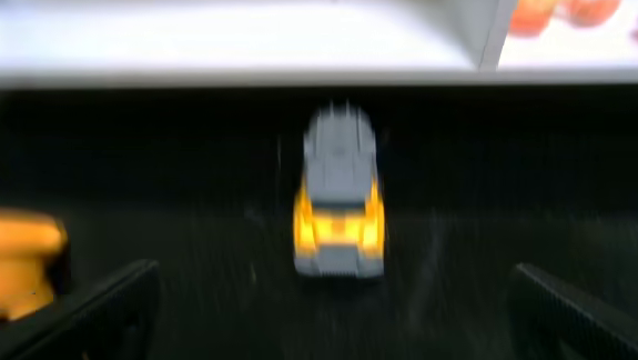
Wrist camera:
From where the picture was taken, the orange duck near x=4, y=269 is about 19.3 centimetres away.
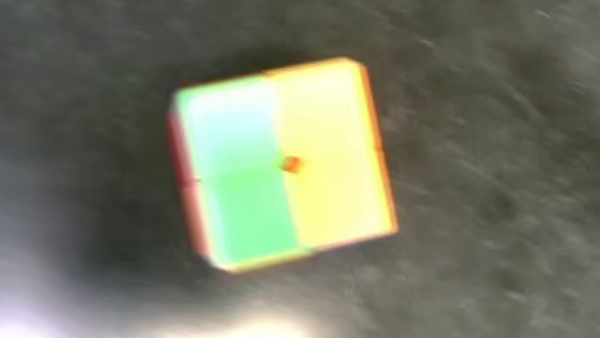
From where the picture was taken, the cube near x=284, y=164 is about 17.3 centimetres away.
